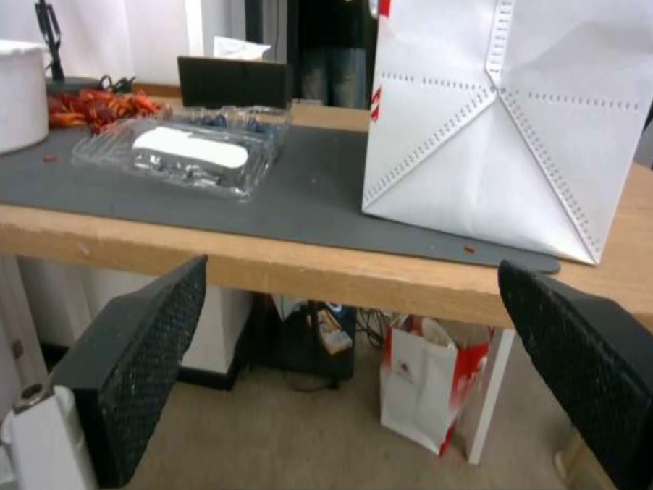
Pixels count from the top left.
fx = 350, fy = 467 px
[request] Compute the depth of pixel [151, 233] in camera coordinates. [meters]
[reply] It's about 0.28 m away.
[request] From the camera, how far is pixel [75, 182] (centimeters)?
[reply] Its depth is about 36 cm.
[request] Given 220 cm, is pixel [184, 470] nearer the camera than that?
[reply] Yes
